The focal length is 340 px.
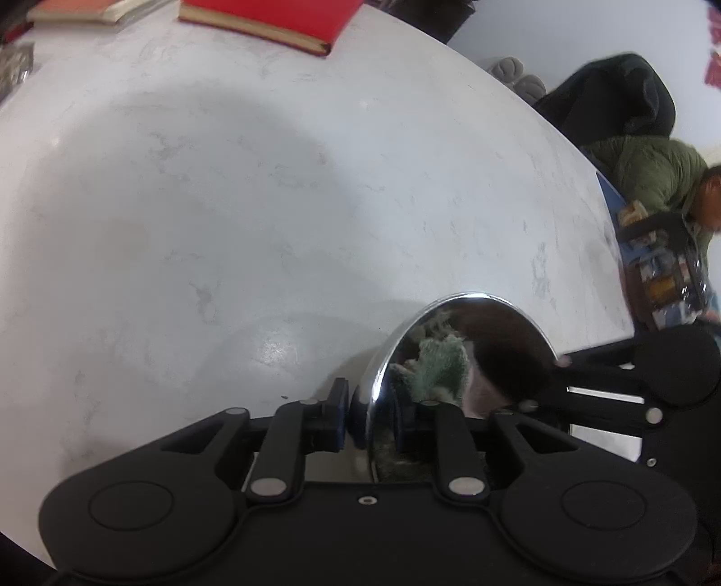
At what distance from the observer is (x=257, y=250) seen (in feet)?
0.587

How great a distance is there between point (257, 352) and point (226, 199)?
0.304 feet

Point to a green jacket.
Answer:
(653, 176)

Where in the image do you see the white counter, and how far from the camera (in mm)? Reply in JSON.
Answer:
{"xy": [225, 203], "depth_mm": 178}

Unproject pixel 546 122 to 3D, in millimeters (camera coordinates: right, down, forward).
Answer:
(313, -328, 459)

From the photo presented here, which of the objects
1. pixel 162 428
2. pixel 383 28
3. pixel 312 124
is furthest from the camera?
pixel 383 28

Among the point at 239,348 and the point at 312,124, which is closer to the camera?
the point at 239,348

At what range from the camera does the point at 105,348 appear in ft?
0.419

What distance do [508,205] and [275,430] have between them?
0.303 meters

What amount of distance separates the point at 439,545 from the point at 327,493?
0.083ft

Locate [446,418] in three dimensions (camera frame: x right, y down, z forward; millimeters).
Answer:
(23, 32, 93)

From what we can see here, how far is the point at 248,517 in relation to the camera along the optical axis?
0.051 m

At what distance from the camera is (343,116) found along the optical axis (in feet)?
0.791

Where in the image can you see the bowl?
(459, 360)

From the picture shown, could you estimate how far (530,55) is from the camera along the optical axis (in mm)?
1295

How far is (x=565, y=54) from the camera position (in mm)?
1209

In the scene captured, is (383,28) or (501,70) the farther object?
(501,70)

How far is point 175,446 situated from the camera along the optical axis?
2.83 inches

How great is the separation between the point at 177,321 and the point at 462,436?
0.141 m

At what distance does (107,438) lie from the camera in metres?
0.116
